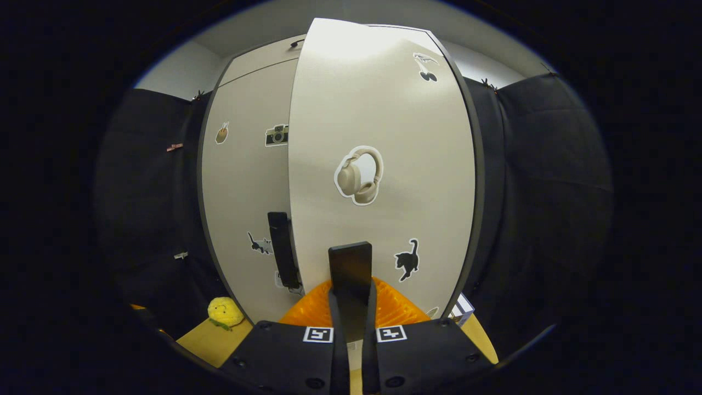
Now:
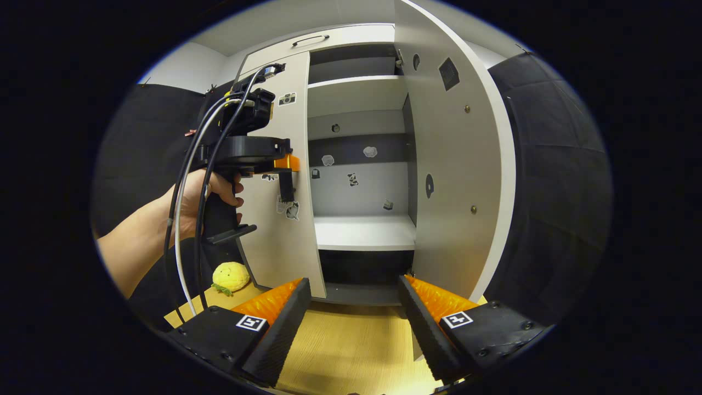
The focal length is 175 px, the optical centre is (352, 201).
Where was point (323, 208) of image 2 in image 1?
hidden
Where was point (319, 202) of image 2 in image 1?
hidden
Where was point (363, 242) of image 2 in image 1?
hidden
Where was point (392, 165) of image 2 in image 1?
hidden
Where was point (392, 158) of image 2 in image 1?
hidden
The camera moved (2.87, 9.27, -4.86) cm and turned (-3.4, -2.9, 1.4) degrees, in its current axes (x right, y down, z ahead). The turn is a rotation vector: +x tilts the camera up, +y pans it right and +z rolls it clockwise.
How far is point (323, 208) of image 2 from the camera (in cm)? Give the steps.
Match in image 1: hidden, so can't triangulate
Estimated depth: about 65.7 cm
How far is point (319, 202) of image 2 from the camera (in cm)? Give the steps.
Match in image 1: hidden, so can't triangulate
Estimated depth: about 65.5 cm
